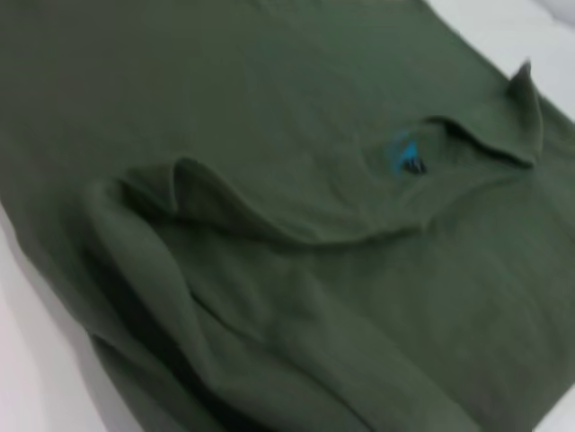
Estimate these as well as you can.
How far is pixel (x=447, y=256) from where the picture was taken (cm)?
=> Approximately 32.8cm.
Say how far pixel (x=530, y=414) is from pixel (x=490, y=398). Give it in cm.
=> Approximately 2.4cm.
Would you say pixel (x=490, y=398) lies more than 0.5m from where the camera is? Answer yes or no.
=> No.
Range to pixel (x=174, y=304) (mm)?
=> Approximately 219mm.
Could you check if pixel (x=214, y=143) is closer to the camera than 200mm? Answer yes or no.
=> No.
